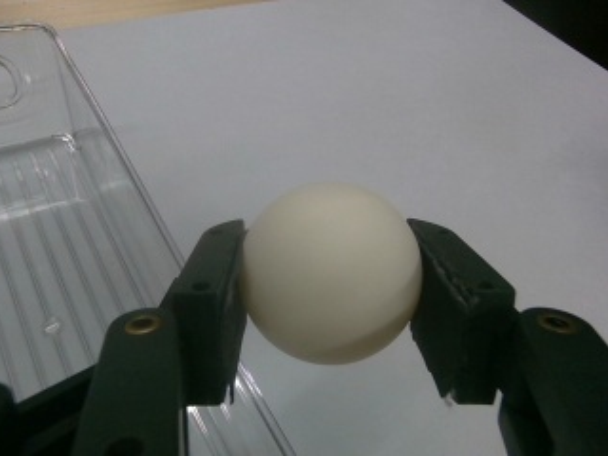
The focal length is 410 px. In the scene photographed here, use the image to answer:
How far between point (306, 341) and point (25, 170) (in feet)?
0.736

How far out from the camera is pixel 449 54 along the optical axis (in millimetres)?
428

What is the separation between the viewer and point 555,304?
0.265 m

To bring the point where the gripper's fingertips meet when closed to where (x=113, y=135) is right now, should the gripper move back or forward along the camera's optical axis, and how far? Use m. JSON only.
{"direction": "forward", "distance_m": 0.052}

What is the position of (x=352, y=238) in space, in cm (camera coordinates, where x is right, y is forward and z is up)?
(0.8, 6.6, -0.2)

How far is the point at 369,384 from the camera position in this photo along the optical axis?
20.5 centimetres

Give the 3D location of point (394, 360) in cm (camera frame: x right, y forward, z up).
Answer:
(4.7, 21.6, -6.9)

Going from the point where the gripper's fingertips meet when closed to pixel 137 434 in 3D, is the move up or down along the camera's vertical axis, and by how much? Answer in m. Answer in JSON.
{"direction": "down", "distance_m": 0.018}

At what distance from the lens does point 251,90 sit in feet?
1.033

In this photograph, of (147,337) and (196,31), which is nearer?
(147,337)

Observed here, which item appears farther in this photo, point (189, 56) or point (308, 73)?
point (308, 73)

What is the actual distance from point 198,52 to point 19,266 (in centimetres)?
21.6

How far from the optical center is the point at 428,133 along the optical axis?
0.338 metres

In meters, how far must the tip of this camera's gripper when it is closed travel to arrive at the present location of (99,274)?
0.141

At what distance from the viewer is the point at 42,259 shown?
0.198 m

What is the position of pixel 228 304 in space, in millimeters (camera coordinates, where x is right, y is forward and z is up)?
(-14, 78, -15)

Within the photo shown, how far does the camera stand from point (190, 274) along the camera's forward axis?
7.9cm

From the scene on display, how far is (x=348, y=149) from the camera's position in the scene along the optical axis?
303 mm

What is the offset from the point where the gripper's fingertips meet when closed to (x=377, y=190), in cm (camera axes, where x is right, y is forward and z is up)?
(4.5, 17.1, 3.2)

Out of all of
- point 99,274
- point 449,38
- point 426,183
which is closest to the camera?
point 99,274

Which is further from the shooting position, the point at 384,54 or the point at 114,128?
the point at 384,54

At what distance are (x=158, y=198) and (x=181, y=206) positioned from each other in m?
0.014

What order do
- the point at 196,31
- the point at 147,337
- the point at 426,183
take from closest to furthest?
the point at 147,337 < the point at 426,183 < the point at 196,31

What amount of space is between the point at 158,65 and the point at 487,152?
0.883ft

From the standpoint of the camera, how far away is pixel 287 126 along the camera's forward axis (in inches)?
11.84

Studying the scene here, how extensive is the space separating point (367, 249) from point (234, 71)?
0.295 m

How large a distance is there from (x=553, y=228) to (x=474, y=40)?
0.256 metres
